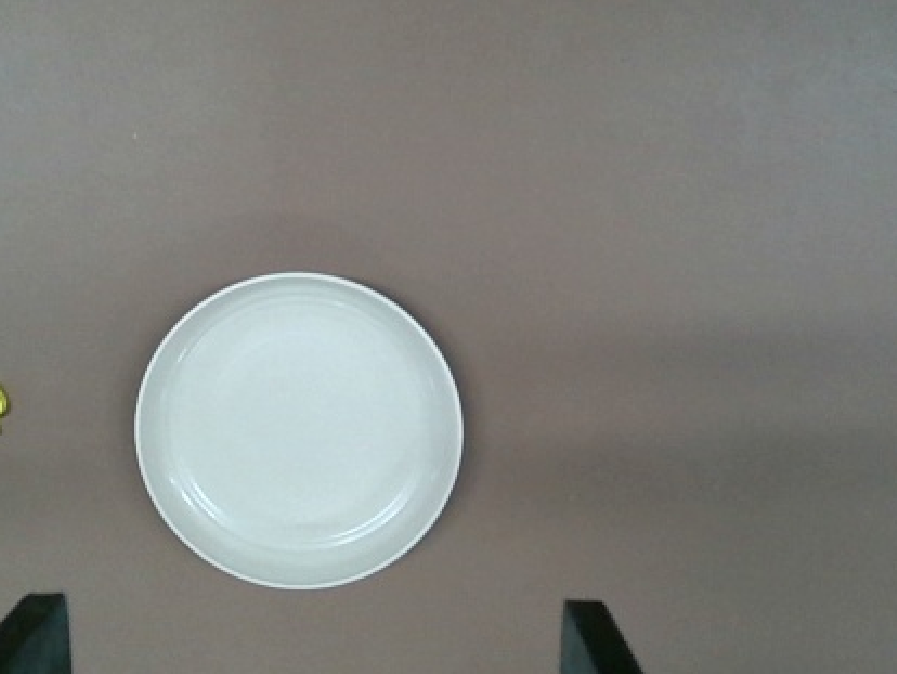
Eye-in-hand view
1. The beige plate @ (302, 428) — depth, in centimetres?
53.0 centimetres
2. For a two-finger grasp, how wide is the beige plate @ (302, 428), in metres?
0.200 metres
